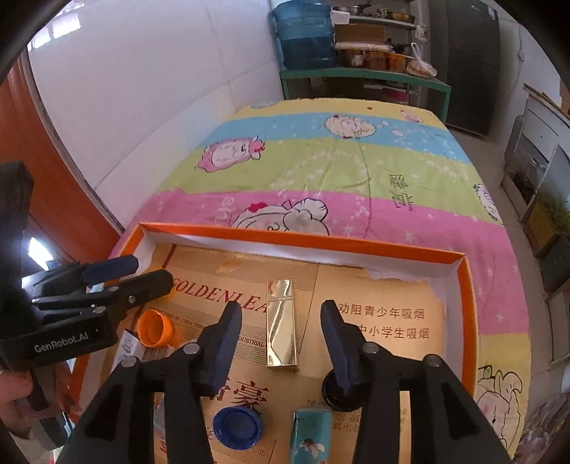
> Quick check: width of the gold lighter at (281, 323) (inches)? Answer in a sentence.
The gold lighter at (281, 323) is approximately 0.7 in in width.
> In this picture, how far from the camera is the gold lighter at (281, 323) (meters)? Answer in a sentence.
Looking through the camera, the gold lighter at (281, 323) is about 0.130 m away.
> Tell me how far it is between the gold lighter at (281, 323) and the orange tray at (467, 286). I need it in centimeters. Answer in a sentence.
In the real scene, the gold lighter at (281, 323) and the orange tray at (467, 286) are separated by 12.9 cm, point to point.
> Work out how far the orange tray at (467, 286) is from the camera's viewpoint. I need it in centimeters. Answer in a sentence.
In this image, the depth of the orange tray at (467, 286) is roughly 10.8 cm.
